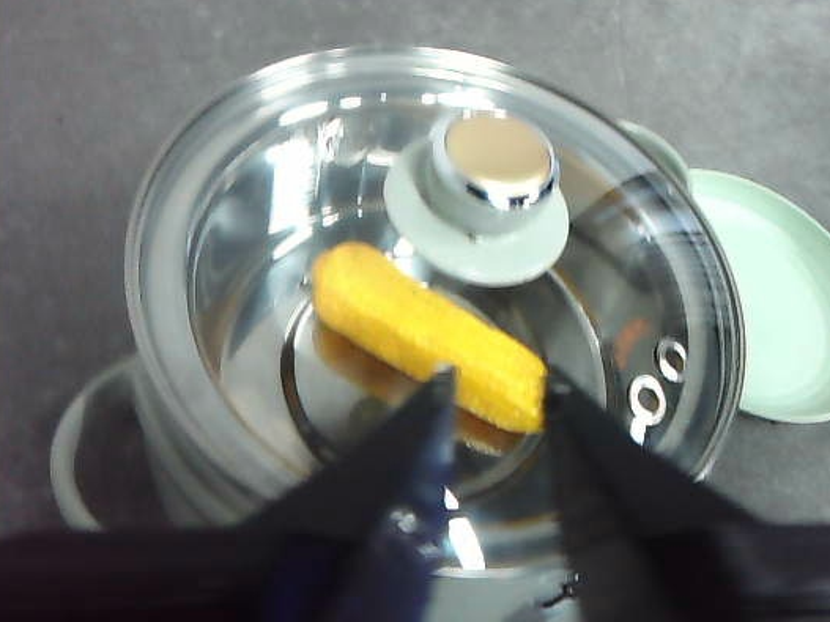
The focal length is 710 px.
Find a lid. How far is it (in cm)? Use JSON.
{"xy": [276, 172], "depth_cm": 32.0}
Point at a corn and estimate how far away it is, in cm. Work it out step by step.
Location: (367, 299)
Opposite edges: (408, 374), (454, 304)
Span in the image = sqrt((454 - 408)**2 + (374 - 304)**2) = 84 px
Actual span ~ 3.7 cm
Depth = focal length * actual span / span in the image = 710 * 3.7 / 84 = 31.3 cm
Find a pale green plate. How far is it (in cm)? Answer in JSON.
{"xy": [811, 315], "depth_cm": 51.4}
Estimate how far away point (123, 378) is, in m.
0.244
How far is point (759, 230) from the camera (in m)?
0.552
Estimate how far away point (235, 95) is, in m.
0.303
